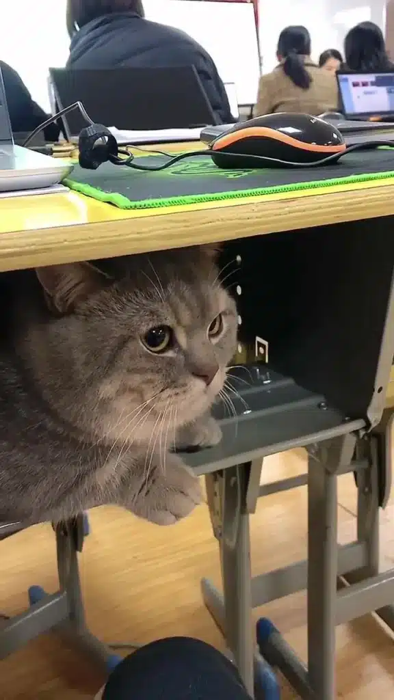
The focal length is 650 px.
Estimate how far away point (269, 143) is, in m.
0.75
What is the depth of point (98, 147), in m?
0.81
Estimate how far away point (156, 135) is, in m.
1.31
